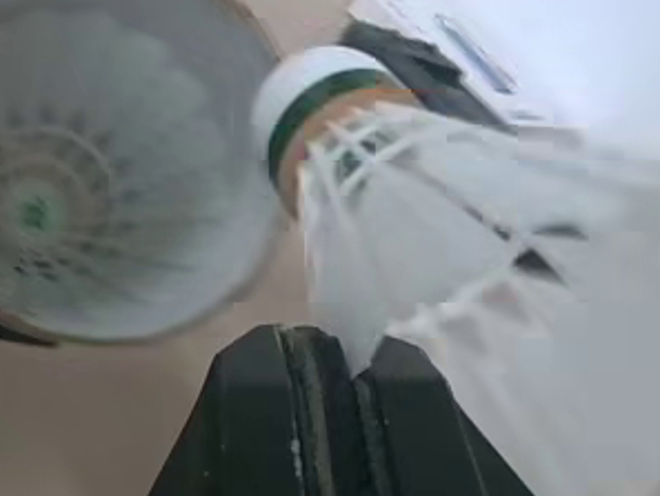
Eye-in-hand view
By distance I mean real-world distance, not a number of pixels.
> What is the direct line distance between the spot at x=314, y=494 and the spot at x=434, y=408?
0.014 meters.
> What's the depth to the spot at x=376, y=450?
0.069 meters.
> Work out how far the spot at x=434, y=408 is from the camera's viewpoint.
0.074 meters.
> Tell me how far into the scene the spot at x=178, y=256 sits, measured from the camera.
0.175 meters.
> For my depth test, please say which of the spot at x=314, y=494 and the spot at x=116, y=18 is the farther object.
The spot at x=116, y=18.
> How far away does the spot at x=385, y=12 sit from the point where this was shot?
0.688 meters.
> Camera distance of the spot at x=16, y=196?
0.168 meters.
